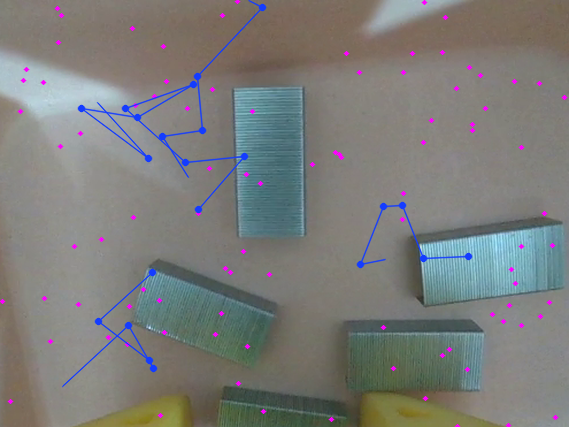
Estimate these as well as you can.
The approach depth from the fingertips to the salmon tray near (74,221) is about 1.3 cm.
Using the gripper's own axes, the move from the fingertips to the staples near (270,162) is 0.1 cm to the left, 5.1 cm up and 0.8 cm forward.
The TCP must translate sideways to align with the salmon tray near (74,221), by 4.0 cm to the left.
